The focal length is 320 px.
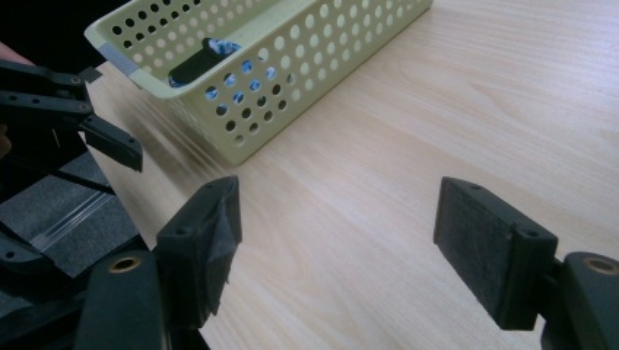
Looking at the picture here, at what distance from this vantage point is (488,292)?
7.6 cm

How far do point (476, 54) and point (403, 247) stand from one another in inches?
7.37

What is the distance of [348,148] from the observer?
24.1 cm

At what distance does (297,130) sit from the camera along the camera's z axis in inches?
10.45

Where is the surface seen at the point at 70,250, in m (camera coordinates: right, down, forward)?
(-0.865, 0.274, 1.144)

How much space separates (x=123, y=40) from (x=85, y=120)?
0.601ft

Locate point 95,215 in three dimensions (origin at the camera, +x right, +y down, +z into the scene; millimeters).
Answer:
(-827, 156, 1222)

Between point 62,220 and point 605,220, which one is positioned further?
point 62,220

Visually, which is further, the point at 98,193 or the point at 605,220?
the point at 98,193

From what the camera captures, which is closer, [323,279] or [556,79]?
[323,279]

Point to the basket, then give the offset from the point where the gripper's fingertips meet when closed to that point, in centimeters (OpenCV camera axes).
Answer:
[292, 80], offset (-2.2, -8.1, 13.8)

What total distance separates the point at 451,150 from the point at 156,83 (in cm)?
20.0

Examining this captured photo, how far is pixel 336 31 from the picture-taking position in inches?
9.90

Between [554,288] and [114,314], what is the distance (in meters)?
0.084

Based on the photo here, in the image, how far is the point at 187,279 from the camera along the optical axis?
6.8 cm

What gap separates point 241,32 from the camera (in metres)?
0.395

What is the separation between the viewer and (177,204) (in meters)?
0.250

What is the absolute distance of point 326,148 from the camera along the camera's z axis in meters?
0.247
